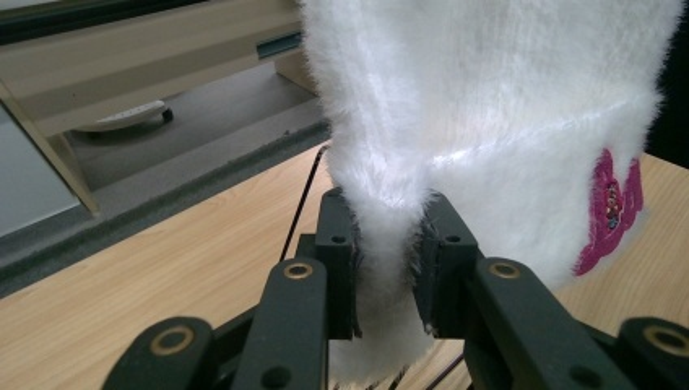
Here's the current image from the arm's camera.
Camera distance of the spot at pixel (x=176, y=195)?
134.7 centimetres
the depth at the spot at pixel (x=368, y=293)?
9.6 centimetres
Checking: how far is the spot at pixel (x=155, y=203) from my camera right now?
132.1 centimetres
